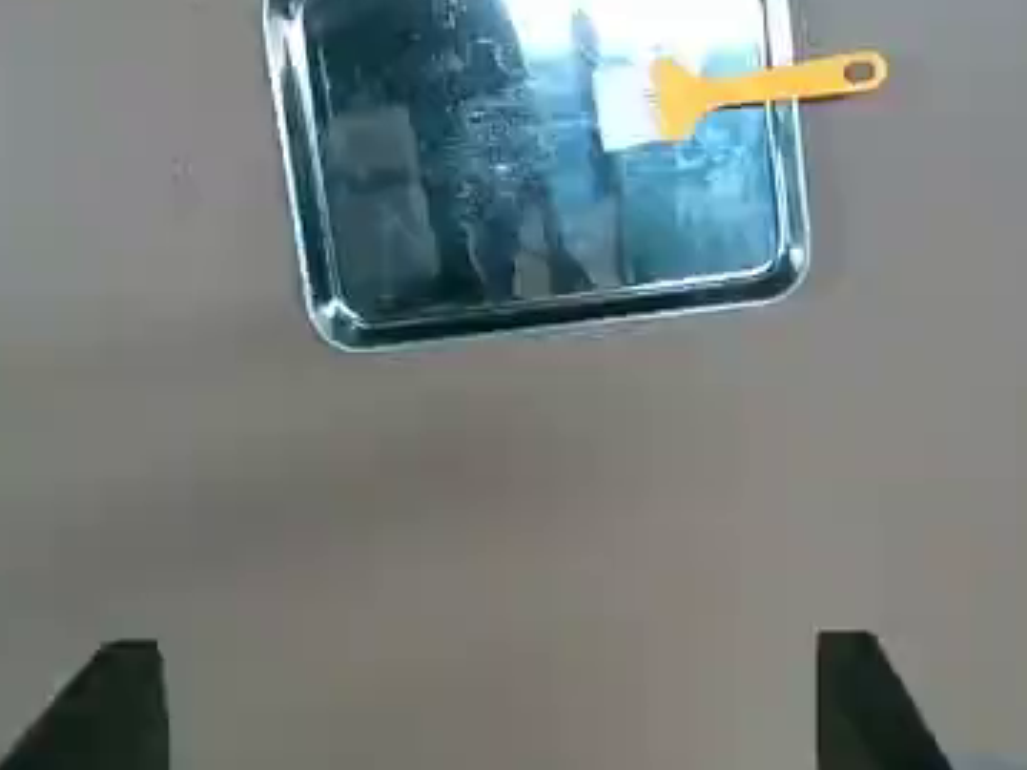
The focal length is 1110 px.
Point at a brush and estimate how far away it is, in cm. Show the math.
Position in the image: (656, 104)
Endpoints: (599, 110), (884, 65)
Apparent size = √((884 − 599)² + (110 − 65)²) = 289 px
True size ≈ 15.0 cm
Depth = focal length × true size ÷ apparent size = 1110 × 15.0 ÷ 289 = 57.6 cm
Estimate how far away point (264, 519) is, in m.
0.620
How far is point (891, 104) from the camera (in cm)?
58.2
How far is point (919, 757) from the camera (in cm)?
10.6
